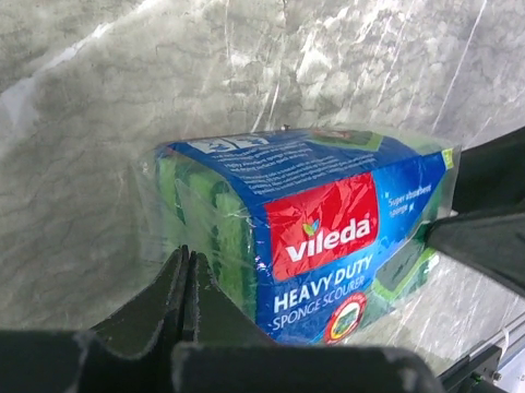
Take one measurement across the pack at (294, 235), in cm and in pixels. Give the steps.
Actual size ≈ 11.7 cm
Opposite edges: (146, 235), (424, 235)
Size in pixels = 424 − 146 = 278 px
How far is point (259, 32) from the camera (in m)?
0.18
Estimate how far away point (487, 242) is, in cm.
18.2
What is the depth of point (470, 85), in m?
0.31
